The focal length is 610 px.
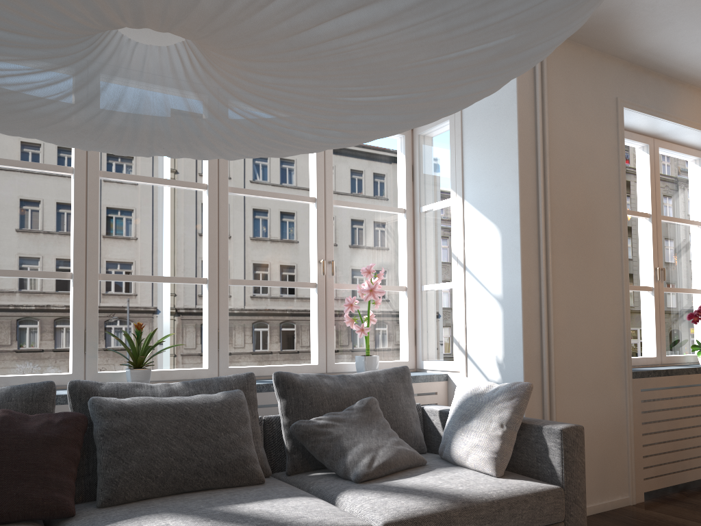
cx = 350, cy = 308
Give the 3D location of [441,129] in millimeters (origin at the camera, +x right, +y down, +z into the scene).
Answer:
(4559, -9015, 30429)

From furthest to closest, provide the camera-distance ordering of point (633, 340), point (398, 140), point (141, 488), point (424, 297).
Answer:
point (633, 340) > point (398, 140) > point (424, 297) > point (141, 488)

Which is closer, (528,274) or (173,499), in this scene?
(173,499)

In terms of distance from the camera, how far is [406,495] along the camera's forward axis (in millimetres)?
2359

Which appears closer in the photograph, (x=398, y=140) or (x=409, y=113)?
(x=409, y=113)

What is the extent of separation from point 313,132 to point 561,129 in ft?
9.17

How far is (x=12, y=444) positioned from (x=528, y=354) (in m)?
2.48

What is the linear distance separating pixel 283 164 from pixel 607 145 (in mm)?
51584

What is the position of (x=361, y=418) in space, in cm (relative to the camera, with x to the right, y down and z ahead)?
(5, 52, 288)

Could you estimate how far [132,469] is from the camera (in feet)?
7.47

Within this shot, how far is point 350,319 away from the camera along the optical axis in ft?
12.3

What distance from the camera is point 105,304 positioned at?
53.5 m

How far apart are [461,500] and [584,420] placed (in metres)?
1.53

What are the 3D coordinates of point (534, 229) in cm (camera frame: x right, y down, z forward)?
(103, -44, 339)

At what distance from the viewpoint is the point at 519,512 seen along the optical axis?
242 centimetres

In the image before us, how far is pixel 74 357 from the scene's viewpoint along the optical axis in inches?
118

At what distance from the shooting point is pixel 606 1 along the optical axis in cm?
317

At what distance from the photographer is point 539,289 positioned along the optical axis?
3.38m

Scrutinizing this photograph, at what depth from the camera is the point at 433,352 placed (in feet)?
101

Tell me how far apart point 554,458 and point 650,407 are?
1.61 meters

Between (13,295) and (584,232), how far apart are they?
5685cm

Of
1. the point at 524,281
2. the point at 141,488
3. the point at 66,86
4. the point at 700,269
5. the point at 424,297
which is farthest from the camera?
the point at 424,297

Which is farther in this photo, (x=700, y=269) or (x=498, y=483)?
(x=700, y=269)
